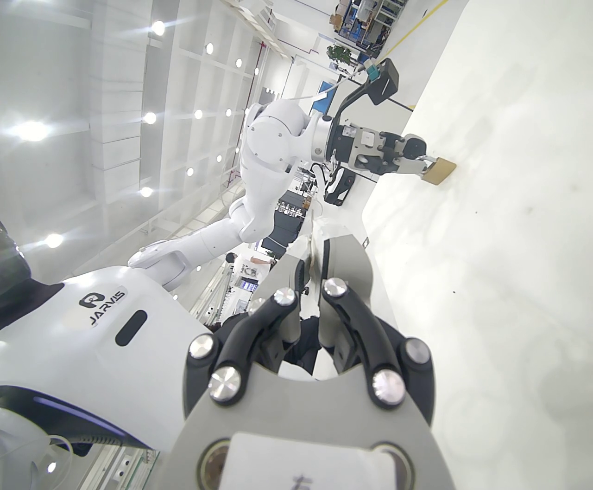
Of the two, the spot at pixel <280, 151> and the spot at pixel <486, 422>, the one nearest the camera is the spot at pixel <486, 422>.
Of the spot at pixel <262, 73> and the spot at pixel <410, 172>, the one farther from the camera is the spot at pixel <262, 73>.
The z-distance from the camera to the spot at pixel <390, 265> is 0.439 metres.
